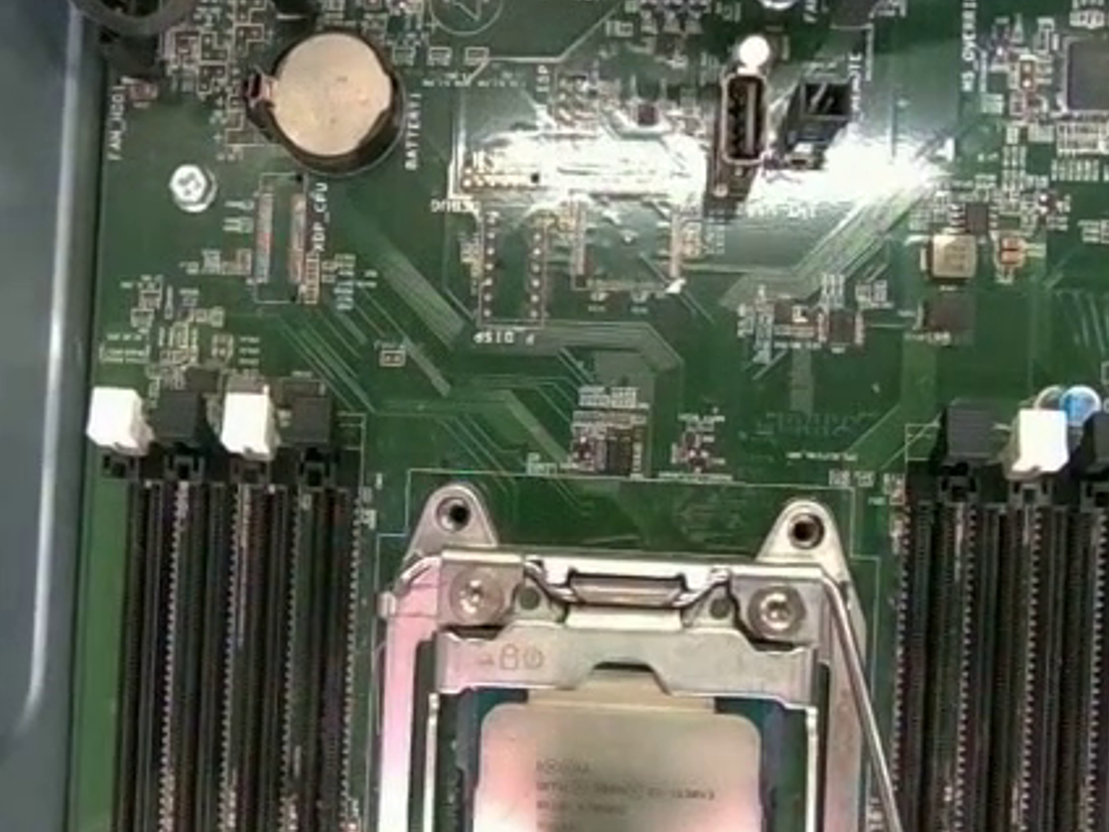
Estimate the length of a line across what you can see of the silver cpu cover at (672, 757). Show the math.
Real size ≈ 7.6 cm
Edge pixels: (380, 747), (861, 764)
Apparent size = √((861 - 380)² + (764 - 747)²) = 481 px
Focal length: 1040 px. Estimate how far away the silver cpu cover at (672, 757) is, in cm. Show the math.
Depth = focal length · real size / apparent size = 1040 · 7.6 / 481 = 16.4 cm
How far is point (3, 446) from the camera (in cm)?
15.4
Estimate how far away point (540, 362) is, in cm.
16.8
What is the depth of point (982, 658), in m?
0.16
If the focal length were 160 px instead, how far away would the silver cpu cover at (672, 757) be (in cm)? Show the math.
Depth = focal length · real size / apparent size = 160 · 7.6 / 481 = 2.5 cm
